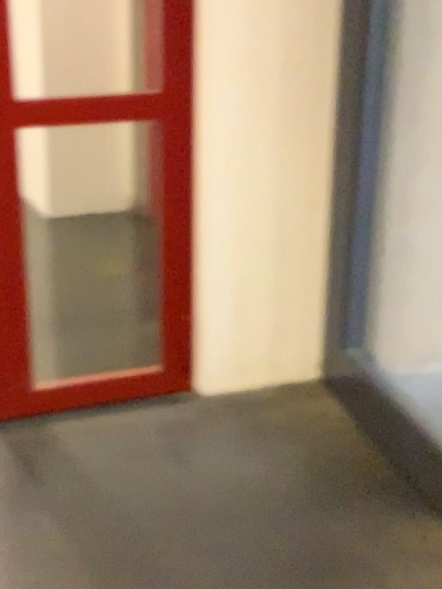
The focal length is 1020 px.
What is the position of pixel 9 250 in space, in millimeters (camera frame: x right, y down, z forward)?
(-691, -144, 3297)

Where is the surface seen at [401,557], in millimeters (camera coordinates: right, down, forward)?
(479, 700, 2733)

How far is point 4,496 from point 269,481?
31.4 inches

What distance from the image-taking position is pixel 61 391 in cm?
355

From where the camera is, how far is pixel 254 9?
3314 mm

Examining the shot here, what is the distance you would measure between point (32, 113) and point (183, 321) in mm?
923

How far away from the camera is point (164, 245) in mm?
3538

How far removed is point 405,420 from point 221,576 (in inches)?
35.2

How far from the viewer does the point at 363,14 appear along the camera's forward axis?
10.9 ft

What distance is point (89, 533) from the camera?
9.21ft

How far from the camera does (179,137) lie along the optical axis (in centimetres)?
340

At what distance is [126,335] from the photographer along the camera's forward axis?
4.32 meters

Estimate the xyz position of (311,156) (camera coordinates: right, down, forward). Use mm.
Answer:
(310, -476, 3536)

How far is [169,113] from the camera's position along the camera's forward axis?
340 cm

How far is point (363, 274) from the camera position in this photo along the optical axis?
11.9 ft
